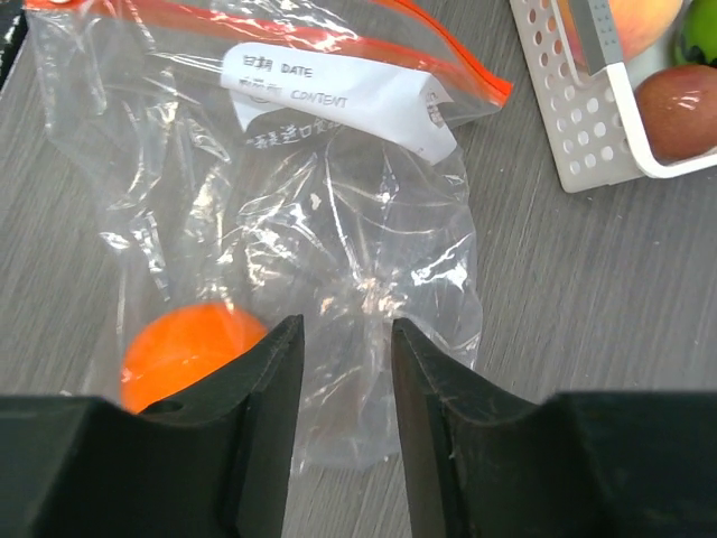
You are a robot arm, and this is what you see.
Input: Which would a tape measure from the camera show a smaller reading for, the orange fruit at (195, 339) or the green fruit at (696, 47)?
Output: The orange fruit.
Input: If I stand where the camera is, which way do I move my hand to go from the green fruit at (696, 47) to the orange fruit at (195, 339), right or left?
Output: Left.
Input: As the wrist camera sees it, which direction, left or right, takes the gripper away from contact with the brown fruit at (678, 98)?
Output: Left.
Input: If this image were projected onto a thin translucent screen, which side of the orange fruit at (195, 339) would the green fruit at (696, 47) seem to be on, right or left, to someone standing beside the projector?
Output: Right.
